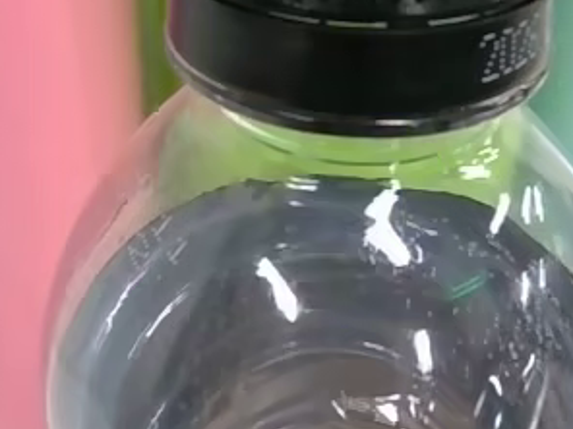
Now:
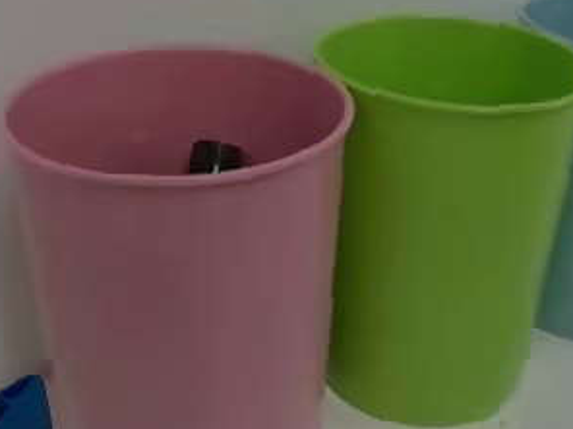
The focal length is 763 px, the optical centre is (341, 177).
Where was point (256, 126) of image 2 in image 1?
out of view
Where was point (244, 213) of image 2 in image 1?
out of view
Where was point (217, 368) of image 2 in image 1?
out of view
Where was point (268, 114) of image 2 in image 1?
out of view
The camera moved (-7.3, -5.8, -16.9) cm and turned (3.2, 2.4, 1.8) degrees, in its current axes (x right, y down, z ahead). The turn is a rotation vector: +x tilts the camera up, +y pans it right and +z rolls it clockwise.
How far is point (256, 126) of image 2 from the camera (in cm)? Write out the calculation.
Match in image 1: out of view, so can't triangulate
Depth by eye ≈ 44.2 cm
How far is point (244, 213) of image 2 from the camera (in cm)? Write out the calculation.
Match in image 1: out of view, so can't triangulate
Depth by eye ≈ 31.3 cm
